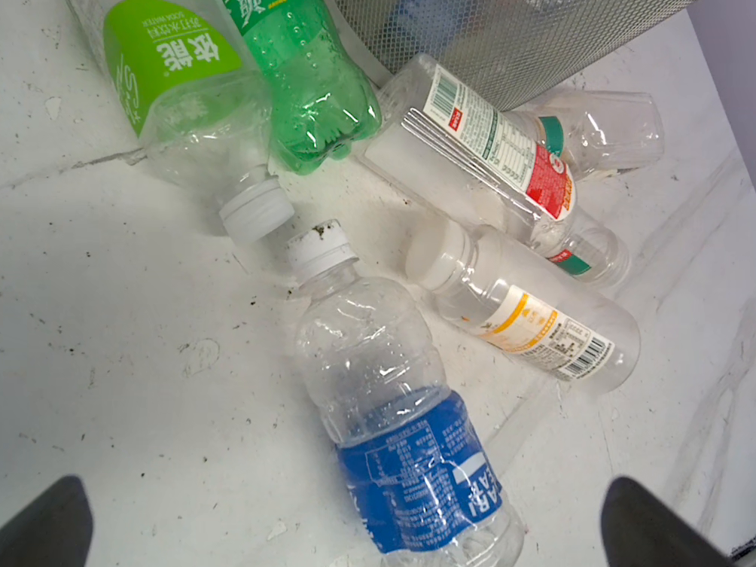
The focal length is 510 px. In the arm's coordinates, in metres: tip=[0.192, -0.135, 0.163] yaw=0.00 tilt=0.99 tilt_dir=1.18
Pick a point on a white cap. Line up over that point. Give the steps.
White cap: pixel (256, 211)
Where the gripper would land: (164, 487)
Offset right in the image ≈ 0.017 m
Offset up in the image ≈ 0.106 m
Image right, in the arm's axes = (cos(yaw), sin(yaw)) = (cos(0.00), sin(0.00)) = (1.000, 0.000)
Image up, in the arm's axes = (-sin(yaw), cos(yaw)) = (0.000, 1.000)
Move = offset right × image right + offset up × image up = 0.017 × (1.000, 0.000) + 0.106 × (0.000, 1.000) = (0.017, 0.106) m
Goal = tip + move = (0.192, -0.135) + (0.017, 0.106) = (0.209, -0.029) m
Length of the move = √(0.017² + 0.106²) = 0.107 m
Lined up before the move (within 0.02 m)? 0.107 ≥ 0.02, so no
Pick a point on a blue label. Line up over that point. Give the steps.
Blue label: pixel (422, 481)
Where the gripper would land: (164, 487)
Offset right in the image ≈ 0.090 m
Offset up in the image ≈ 0.001 m
Image right, in the arm's axes = (cos(yaw), sin(yaw)) = (cos(0.00), sin(0.00)) = (1.000, 0.000)
Image up, in the arm's axes = (-sin(yaw), cos(yaw)) = (0.000, 1.000)
Move = offset right × image right + offset up × image up = 0.090 × (1.000, 0.000) + 0.001 × (0.000, 1.000) = (0.090, 0.001) m
Goal = tip + move = (0.192, -0.135) + (0.090, 0.001) = (0.282, -0.134) m
Length of the move = √(0.090² + 0.001²) = 0.090 m
Lined up before the move (within 0.02 m)? 0.090 ≥ 0.02, so no
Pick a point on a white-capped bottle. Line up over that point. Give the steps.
White-capped bottle: pixel (502, 293)
Where the gripper would land: (164, 487)
Offset right in the image ≈ 0.154 m
Offset up in the image ≈ 0.085 m
Image right, in the arm's axes = (cos(yaw), sin(yaw)) = (cos(0.00), sin(0.00)) = (1.000, 0.000)
Image up, in the arm's axes = (-sin(yaw), cos(yaw)) = (0.000, 1.000)
Move = offset right × image right + offset up × image up = 0.154 × (1.000, 0.000) + 0.085 × (0.000, 1.000) = (0.154, 0.085) m
Goal = tip + move = (0.192, -0.135) + (0.154, 0.085) = (0.346, -0.050) m
Length of the move = √(0.154² + 0.085²) = 0.176 m
Lined up before the move (within 0.02 m)? 0.176 ≥ 0.02, so no
